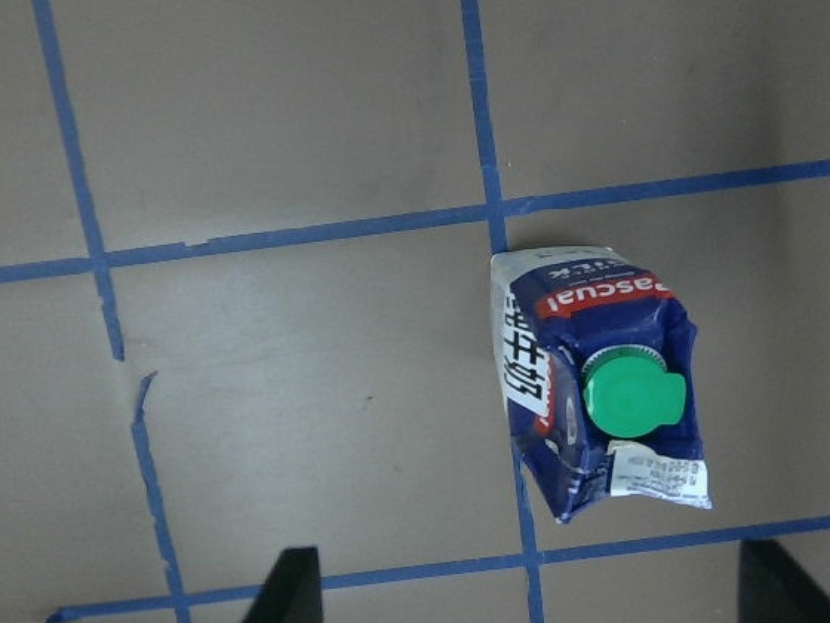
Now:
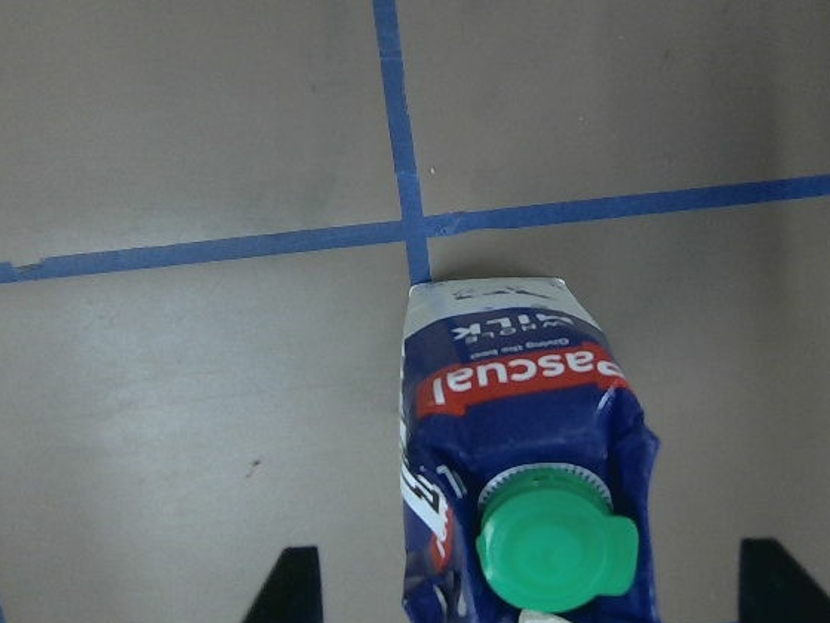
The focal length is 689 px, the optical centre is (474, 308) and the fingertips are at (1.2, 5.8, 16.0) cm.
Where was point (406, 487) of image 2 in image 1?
[511, 389]
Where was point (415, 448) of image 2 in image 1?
[544, 335]
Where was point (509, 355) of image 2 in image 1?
[595, 282]
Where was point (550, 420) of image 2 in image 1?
[627, 318]
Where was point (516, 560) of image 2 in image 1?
[609, 403]
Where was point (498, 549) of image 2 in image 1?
[598, 395]
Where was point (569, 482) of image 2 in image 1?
[641, 354]
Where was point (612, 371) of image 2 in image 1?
[665, 288]
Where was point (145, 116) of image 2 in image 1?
[288, 128]
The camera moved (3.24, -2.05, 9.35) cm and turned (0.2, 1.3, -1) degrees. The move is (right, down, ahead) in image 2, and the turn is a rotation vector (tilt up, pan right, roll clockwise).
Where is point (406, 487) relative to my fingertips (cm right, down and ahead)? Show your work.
Same point in image 1: (511, 389)
Lens distortion: small
Corrected for the turn = (511, 389) rotated by (-0.2, -1.3, 1) degrees = (494, 392)
Parallax in y = 392 - 487 = -95 px
Pixels from centre = 392 - 308 = 84 px
Depth = (focal length * move down - pixels from centre * move ahead) / parallax = (689 * (-2.05) - 84 * 9.35) / (-95) = (-1412.45 - 785.4) / (-95) = -2197.85 / (-95) = 23.1 cm
Right of the camera = (x - centre x) * depth / focal length = (406 - 474) * 23.1 / 689 = -2.3 cm
Down from the camera = (y - centre y) * depth / focal length = (487 - 308) * 23.1 / 689 = 6.0 cm
From the fingertips = (right, down, depth) - fingertips = (-2.3, 6.0, 23.1) - (1.2, 5.8, 16.0) = (-3.5, 0.2, 7.1) cm
Between the fingers? no
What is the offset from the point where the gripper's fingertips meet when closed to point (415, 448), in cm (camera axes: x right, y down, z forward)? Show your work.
Same point in image 1: (544, 335)
Lens distortion: small
Corrected for the turn = (544, 335) rotated by (-0.2, -1.3, 1) degrees = (528, 338)
Parallax in x = 528 - 415 = 113 px
Pixels from centre = 528 - 474 = 54 px
Depth = (focal length * move right - pixels from centre * move ahead) / parallax = (689 * 3.24 - 54 * 9.35) / 113 = (2232.36 - 504.9) / 113 = 1727.46 / 113 = 15.3 cm
Right of the camera = (x - centre x) * depth / focal length = (415 - 474) * 15.3 / 689 = -1.3 cm
Down from the camera = (y - centre y) * depth / focal length = (448 - 308) * 15.3 / 689 = 3.1 cm
From the fingertips = (right, down, depth) - fingertips = (-1.3, 3.1, 15.3) - (1.2, 5.8, 16.0) = (-2.5, -2.7, -0.7) cm
Between the fingers? no
